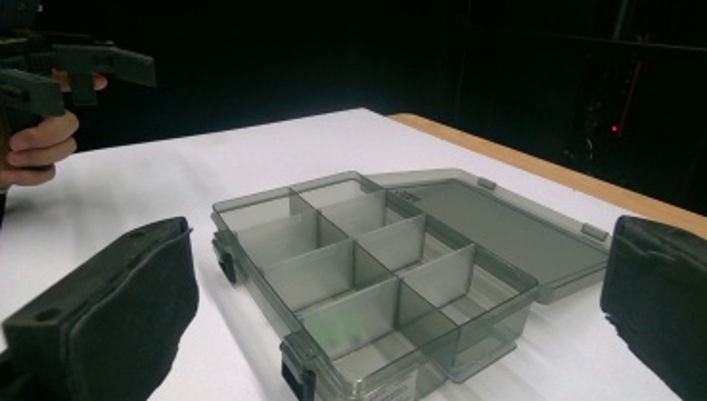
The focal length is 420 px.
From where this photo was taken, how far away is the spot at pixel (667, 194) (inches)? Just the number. 50.7
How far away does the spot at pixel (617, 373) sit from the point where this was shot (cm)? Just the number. 22.9
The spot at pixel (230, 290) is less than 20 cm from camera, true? No.
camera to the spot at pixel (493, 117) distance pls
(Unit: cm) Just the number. 147.1
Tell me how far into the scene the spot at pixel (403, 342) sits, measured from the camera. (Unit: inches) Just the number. 9.7
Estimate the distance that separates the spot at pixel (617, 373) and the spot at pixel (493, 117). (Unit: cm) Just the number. 134.7
